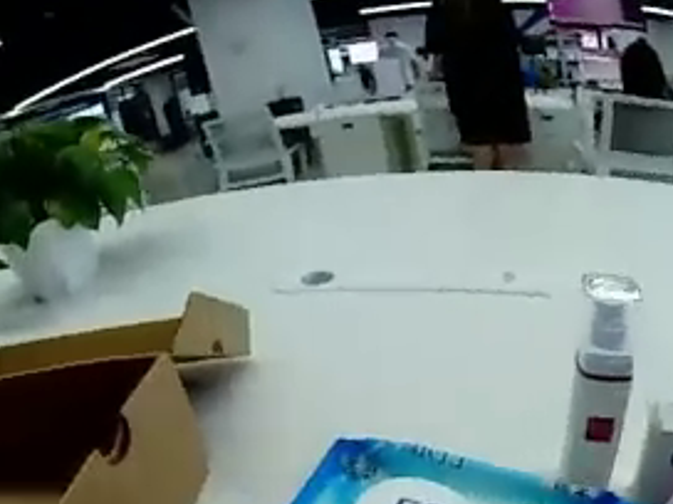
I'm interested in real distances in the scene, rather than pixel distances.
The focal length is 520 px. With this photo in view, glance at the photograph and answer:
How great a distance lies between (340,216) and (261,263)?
0.678 ft

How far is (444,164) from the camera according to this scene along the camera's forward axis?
318.0 centimetres

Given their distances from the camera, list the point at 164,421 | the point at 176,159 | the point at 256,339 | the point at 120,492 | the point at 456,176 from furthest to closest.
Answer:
the point at 176,159 → the point at 456,176 → the point at 256,339 → the point at 164,421 → the point at 120,492

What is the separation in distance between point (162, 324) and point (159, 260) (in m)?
0.40

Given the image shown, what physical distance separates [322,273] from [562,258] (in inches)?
11.24

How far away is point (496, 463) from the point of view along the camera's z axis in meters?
0.28

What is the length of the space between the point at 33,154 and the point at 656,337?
78.9 cm

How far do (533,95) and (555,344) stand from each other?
3190 mm

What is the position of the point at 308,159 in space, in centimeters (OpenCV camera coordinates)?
(-17.5, -65.1, 362.0)

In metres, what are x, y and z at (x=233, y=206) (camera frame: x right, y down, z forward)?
(-0.211, -0.101, 1.105)

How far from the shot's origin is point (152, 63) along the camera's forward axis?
224.48 inches

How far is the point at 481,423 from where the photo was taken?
0.32 metres

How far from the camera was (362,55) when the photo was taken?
18.879 feet

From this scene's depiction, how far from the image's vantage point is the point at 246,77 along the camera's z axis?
5628 millimetres

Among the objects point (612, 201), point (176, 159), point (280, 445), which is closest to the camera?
point (280, 445)

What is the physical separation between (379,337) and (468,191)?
551mm

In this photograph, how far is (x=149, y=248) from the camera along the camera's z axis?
917 millimetres

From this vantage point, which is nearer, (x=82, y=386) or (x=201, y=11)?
(x=82, y=386)

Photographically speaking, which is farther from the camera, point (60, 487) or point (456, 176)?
point (456, 176)

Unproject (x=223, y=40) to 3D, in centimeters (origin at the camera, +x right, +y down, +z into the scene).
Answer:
(-110.8, -246.6, 552.7)

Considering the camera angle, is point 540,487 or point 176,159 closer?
point 540,487

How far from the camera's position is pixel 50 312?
698 millimetres

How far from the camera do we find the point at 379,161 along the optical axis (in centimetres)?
331.2
